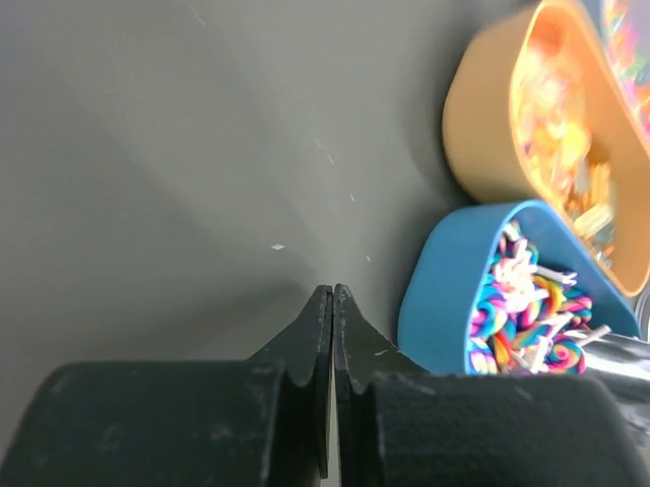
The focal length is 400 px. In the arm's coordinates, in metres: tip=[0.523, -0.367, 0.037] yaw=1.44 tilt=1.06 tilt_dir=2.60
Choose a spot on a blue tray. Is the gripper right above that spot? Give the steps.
Blue tray: pixel (441, 298)
Going straight down, the gripper lands at: (319, 293)
Gap right in the picture ≈ 0.043 m
Gap up in the picture ≈ -0.002 m
Picture right, in the arm's axes = (cos(yaw), sin(yaw)) = (cos(1.44), sin(1.44)) = (0.130, 0.991)
Picture up, in the arm's axes = (-sin(yaw), cos(yaw)) = (-0.991, 0.130)
Move = gap right * picture right + gap up * picture up = 0.043 * (0.130, 0.991) + (-0.002) * (-0.991, 0.130) = (0.008, 0.042) m
New position = tip + move = (0.523, -0.367) + (0.008, 0.042) = (0.531, -0.325) m
Distance to move = sqrt(0.008^2 + 0.042^2) = 0.043 m
Lined up (within 0.02 m)? 0.043 >= 0.02, so no
